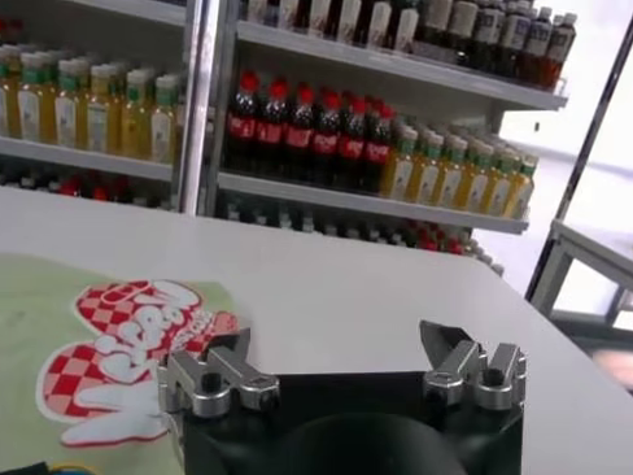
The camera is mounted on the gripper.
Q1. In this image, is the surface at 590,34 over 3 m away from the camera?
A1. no

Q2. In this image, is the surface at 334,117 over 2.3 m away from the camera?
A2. no

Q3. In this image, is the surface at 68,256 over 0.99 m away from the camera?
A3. no

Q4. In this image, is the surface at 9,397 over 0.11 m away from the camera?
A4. yes

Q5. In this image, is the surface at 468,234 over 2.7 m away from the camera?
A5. no

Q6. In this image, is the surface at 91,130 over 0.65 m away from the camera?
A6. yes

